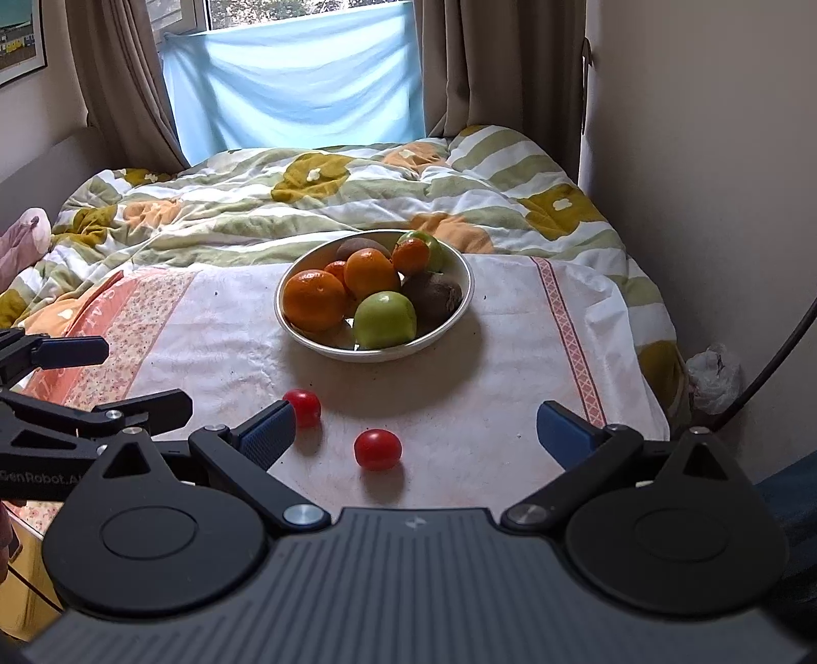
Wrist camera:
Prompt: Find the true width of the rounder red tomato @ (378, 450). Report lengths in centimeters.
Response: 3.4

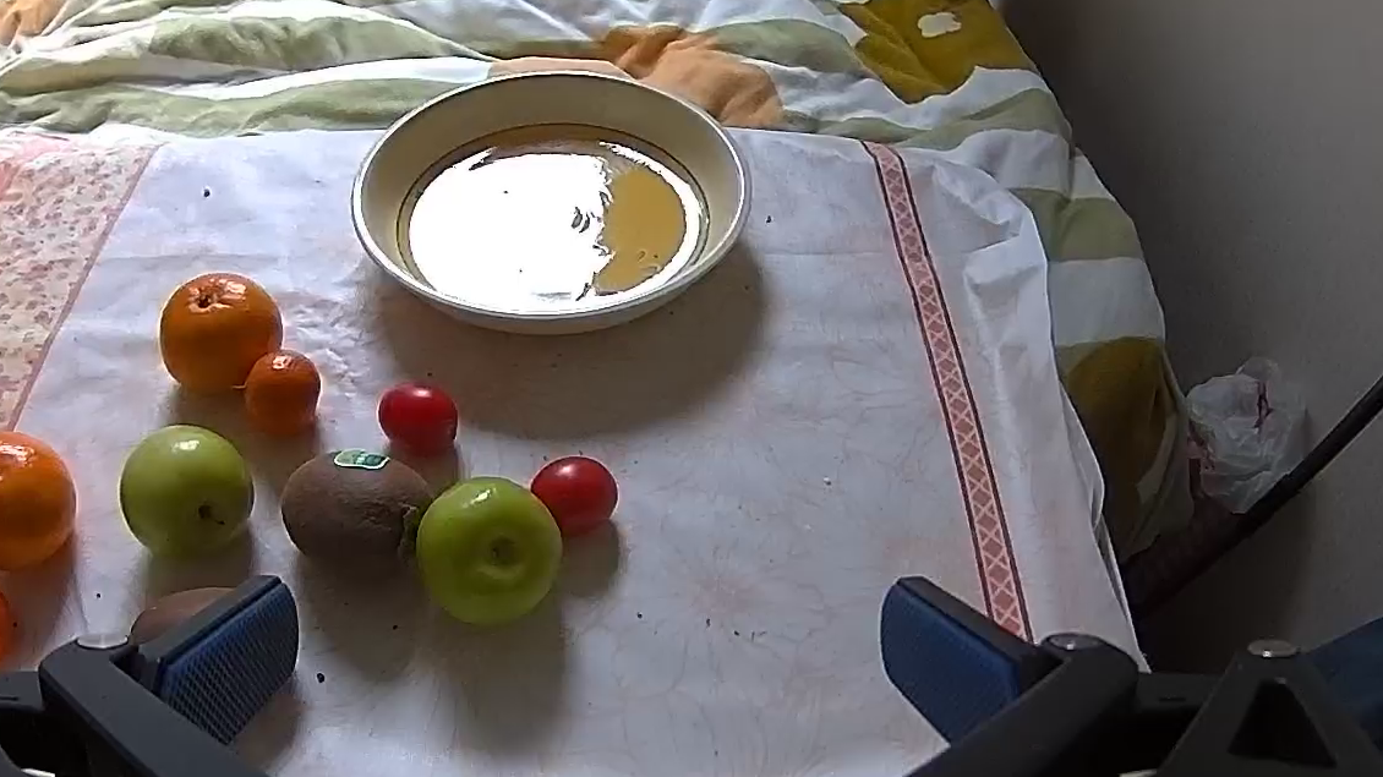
Prompt: Find the true width of the green apple @ (491, 542). Report lengths in centimeters.
Response: 5.2

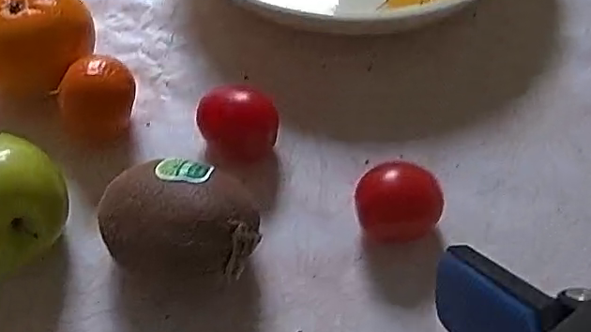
Prompt: Find the true width of the labelled kiwi @ (173, 214). Report lengths in centimeters.
Response: 5.9

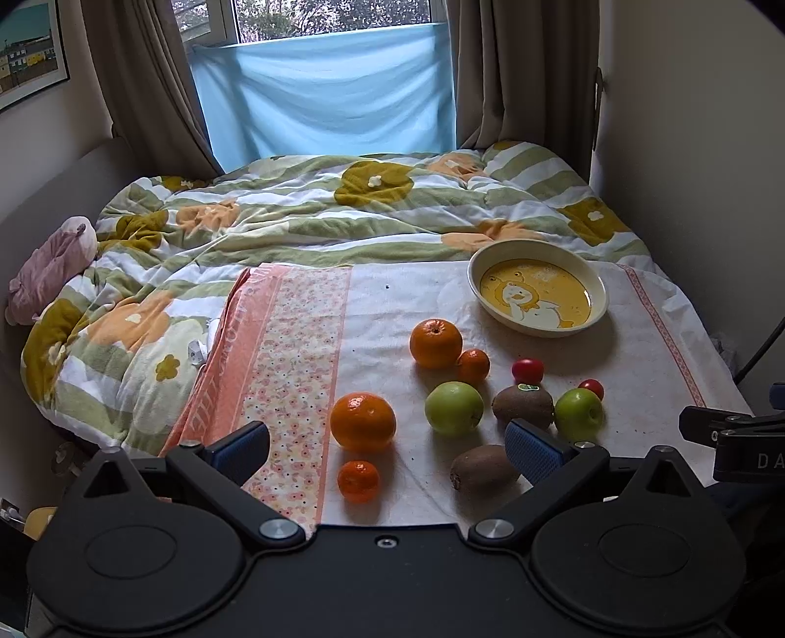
Prompt: Find the true width of the small orange @ (434, 342). Report lengths in centimeters.
Response: 5.8

